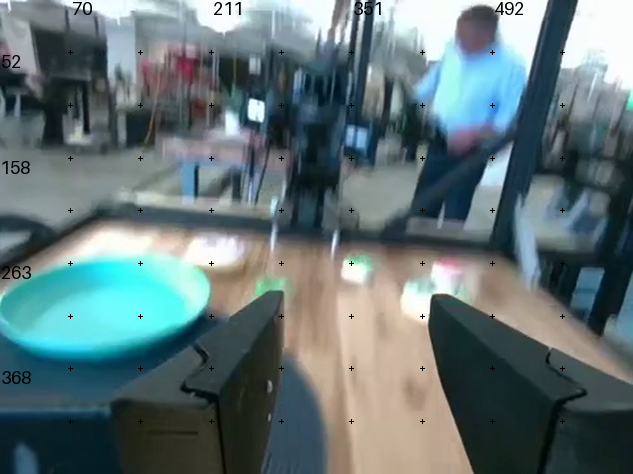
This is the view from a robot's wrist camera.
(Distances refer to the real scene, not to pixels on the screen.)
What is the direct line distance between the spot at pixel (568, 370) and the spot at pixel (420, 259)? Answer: It's about 69.7 centimetres.
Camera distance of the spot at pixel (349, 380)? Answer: About 40.6 centimetres.
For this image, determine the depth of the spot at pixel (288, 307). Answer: Estimated at 53.5 centimetres.
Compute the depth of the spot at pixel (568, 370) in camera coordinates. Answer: Estimated at 6.7 centimetres.
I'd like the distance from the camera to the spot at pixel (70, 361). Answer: The camera is 38.8 centimetres from the spot at pixel (70, 361).
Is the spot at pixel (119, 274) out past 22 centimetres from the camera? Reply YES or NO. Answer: YES
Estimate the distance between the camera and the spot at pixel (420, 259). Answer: Roughly 74.9 centimetres from the viewpoint.
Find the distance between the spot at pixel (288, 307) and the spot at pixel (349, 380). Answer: They're about 15.3 centimetres apart.
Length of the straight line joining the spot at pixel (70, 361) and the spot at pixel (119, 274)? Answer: That's roughly 16.7 centimetres.
